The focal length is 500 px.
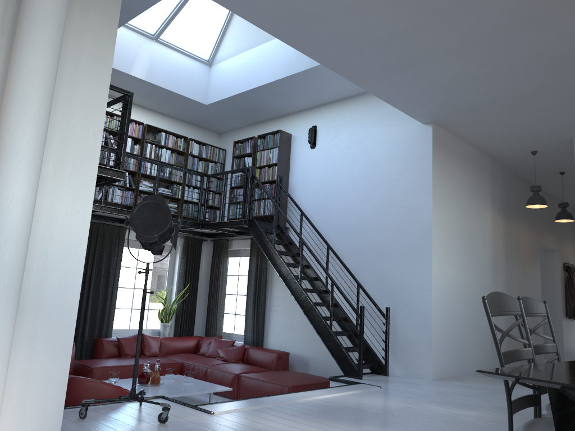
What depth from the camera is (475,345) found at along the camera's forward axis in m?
7.01

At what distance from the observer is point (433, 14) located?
423 centimetres

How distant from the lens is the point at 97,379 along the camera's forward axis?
6.61 metres

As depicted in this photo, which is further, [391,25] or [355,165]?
[355,165]

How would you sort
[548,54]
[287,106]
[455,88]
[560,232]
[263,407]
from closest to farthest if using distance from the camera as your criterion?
[263,407] < [548,54] < [455,88] < [287,106] < [560,232]

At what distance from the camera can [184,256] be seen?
8978mm

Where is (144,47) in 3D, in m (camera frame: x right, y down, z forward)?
(-2.21, -2.29, 7.69)

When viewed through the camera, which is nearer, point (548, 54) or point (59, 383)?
point (59, 383)

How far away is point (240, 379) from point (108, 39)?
4932mm

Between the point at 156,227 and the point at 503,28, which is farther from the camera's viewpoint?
the point at 503,28

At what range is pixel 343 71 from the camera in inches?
212

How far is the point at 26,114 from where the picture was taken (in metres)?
2.62

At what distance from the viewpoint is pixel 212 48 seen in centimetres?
834

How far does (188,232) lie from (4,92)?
660 centimetres

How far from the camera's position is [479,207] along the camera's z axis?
7.57 m

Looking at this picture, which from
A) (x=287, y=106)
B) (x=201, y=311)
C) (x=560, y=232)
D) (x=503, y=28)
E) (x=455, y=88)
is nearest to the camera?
(x=503, y=28)

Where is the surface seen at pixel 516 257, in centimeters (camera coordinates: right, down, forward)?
(394, 107, 854)

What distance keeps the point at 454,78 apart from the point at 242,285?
5243 millimetres

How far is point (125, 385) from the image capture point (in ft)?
19.7

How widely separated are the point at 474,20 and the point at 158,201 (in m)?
3.06

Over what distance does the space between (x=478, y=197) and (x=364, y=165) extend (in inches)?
72.3

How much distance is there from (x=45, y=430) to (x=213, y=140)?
293 inches

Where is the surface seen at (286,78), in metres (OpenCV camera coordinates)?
(-0.02, -1.71, 7.25)
